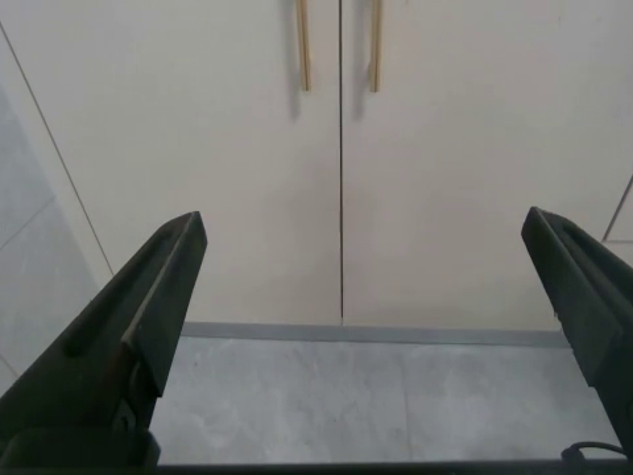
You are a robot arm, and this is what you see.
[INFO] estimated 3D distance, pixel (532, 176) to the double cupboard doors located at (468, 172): 3.5 in
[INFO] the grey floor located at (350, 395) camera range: 31.4 in
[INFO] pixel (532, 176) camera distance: 22.9 in
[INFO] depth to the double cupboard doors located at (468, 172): 23.0 in
